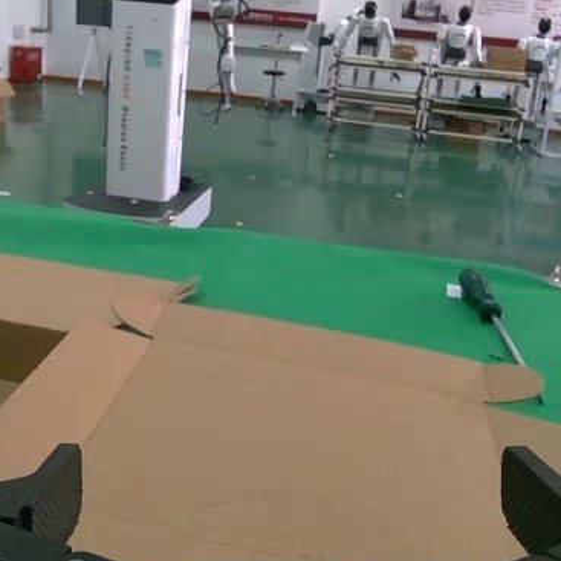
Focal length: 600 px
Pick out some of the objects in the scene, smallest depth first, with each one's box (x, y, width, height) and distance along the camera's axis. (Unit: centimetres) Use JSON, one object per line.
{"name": "screwdriver", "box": [459, 269, 67, 98], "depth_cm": 65.1}
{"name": "humanoid robot", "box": [506, 17, 49, 96], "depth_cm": 572.0}
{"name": "brown cardboard box", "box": [486, 46, 41, 27], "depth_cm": 587.7}
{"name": "humanoid robot", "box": [433, 6, 50, 90], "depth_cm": 602.6}
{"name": "brown cardboard box", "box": [390, 43, 29, 18], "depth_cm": 633.7}
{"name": "white robot", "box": [335, 0, 59, 87], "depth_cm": 634.3}
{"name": "red bin", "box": [9, 46, 34, 38], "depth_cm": 702.9}

